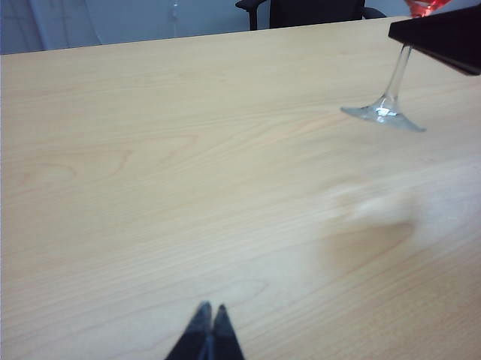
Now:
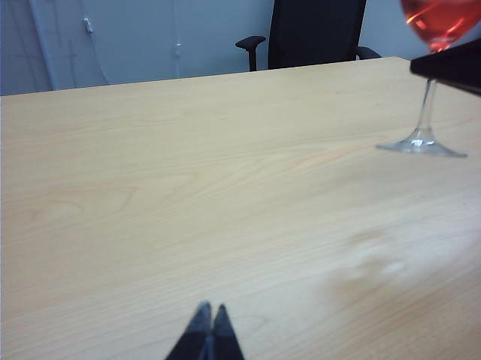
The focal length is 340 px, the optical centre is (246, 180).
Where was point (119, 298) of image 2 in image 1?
[116, 262]
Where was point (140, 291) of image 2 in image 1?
[137, 255]
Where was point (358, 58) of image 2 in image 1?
[363, 18]
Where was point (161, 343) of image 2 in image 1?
[159, 307]
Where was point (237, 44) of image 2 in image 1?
[237, 4]
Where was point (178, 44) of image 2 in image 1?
[175, 5]
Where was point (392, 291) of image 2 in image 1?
[398, 255]
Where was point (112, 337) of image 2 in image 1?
[108, 302]
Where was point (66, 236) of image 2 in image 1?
[59, 200]
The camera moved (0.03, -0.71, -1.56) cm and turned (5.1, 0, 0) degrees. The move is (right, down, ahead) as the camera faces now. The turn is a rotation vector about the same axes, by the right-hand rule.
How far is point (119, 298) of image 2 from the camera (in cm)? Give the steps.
In image 1: (116, 262)
Lens distortion: small
With the camera's turn undone = (116, 262) rotated by (-5.1, 0, 0) degrees = (113, 295)
Disparity in x = 113 - 119 = -6 px, too small to triangulate
Depth by eye ≈ 25.9 cm
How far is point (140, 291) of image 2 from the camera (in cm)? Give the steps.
In image 1: (137, 255)
Lens distortion: small
With the camera's turn undone = (137, 255) rotated by (-5.1, 0, 0) degrees = (134, 287)
Disparity in x = 134 - 140 = -6 px, too small to triangulate
Depth by eye ≈ 26.5 cm
